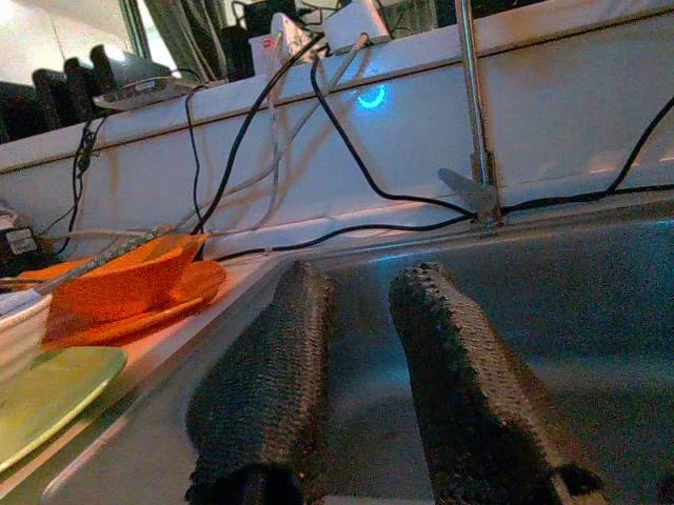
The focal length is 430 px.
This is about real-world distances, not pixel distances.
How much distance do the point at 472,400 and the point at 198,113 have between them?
0.56m

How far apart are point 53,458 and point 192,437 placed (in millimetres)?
63

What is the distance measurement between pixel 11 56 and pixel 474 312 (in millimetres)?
1107

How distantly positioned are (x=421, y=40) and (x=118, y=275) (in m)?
0.40

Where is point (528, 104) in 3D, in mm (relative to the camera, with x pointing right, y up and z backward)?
(216, 159, -473)

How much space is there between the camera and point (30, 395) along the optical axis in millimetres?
238

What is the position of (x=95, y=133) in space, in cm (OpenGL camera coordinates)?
(-33.4, 15.3, -57.0)

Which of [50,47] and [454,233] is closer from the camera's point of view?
[454,233]

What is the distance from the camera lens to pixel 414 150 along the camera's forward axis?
51.3 cm

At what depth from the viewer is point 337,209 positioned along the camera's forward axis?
0.57m

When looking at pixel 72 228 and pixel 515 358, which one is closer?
pixel 515 358

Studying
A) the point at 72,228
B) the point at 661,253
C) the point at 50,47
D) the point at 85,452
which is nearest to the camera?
the point at 85,452

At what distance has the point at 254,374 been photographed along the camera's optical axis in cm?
6.3

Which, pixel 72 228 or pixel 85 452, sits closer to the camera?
pixel 85 452

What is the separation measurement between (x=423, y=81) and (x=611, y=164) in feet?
0.77

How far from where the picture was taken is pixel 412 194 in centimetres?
52.7

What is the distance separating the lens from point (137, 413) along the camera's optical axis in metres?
0.23

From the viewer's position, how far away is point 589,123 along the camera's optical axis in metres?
0.47

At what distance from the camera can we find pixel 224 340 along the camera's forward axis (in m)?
0.32

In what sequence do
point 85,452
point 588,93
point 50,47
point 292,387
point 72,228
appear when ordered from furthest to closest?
point 50,47 → point 72,228 → point 588,93 → point 85,452 → point 292,387

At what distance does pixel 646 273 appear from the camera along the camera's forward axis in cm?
38.8

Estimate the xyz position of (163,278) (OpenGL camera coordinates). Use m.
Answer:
(-0.168, -0.032, -0.400)

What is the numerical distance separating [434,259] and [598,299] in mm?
163
